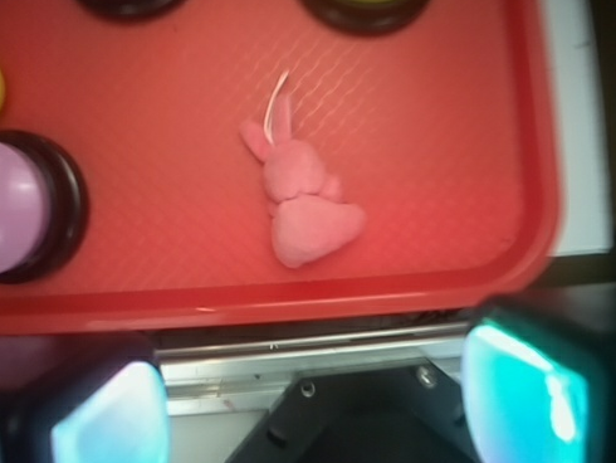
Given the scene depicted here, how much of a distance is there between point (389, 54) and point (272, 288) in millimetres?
147

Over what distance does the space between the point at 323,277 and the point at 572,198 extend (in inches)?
6.19

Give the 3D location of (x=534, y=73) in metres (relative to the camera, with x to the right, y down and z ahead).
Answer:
(0.128, -0.089, 0.221)

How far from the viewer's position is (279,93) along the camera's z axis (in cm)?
22.6

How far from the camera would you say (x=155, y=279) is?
0.230 m

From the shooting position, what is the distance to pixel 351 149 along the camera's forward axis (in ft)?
0.754

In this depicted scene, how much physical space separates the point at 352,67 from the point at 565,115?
0.133 meters

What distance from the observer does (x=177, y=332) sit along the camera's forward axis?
8.97 inches

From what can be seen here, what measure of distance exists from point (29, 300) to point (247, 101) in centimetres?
16.5

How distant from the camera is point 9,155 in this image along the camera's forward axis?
0.198 metres

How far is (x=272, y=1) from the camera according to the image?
0.226m

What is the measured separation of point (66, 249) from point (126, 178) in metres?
0.050

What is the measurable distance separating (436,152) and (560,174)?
69mm

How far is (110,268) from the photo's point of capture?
22.9cm

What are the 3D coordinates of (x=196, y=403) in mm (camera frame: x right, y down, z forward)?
(-57, 88, 215)

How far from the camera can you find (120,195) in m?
0.227

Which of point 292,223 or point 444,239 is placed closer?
point 292,223

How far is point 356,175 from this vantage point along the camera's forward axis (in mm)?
230

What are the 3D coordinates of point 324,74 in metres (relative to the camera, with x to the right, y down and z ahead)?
(0.009, -0.088, 0.228)
